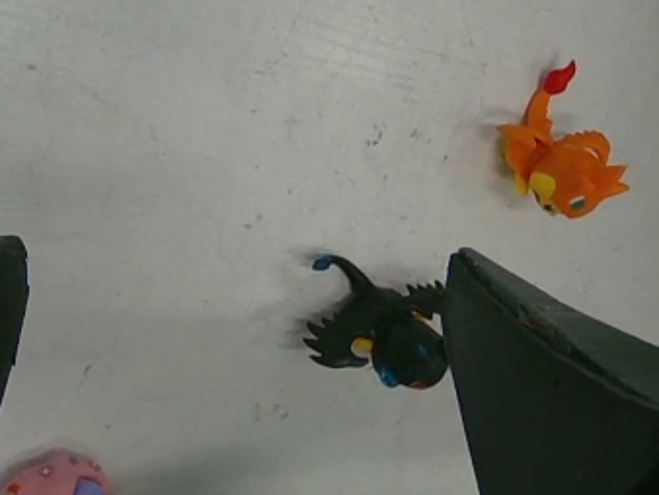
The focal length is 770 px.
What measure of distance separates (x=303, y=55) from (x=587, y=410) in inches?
11.52

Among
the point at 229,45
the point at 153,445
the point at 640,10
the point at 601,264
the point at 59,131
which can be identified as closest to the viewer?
the point at 59,131

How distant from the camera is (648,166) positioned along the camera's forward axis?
53.4 centimetres

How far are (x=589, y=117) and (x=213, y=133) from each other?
0.260m

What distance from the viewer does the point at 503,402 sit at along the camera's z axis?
116 millimetres

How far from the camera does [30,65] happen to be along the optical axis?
0.286m

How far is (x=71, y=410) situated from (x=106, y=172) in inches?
4.23

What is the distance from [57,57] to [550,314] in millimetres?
244

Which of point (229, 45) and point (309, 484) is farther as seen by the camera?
point (309, 484)

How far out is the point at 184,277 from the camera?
35.2cm

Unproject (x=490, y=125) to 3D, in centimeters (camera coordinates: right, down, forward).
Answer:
(9.0, -6.9, 43.9)

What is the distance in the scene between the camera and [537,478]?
104 millimetres

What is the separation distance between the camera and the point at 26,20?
0.919 ft

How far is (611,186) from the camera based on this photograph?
1.348 feet

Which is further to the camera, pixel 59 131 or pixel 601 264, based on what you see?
pixel 601 264

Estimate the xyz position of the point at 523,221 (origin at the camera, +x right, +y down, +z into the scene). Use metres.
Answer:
(0.116, -0.017, 0.476)

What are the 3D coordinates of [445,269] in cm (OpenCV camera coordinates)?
(6.5, 1.2, 44.8)

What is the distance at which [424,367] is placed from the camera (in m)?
0.375

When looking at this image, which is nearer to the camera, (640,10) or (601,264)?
(640,10)

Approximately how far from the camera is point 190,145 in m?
0.336

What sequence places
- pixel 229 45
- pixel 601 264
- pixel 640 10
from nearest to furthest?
pixel 229 45 < pixel 640 10 < pixel 601 264

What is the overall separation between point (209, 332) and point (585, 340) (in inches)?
11.20

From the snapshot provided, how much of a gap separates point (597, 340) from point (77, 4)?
25.6 centimetres
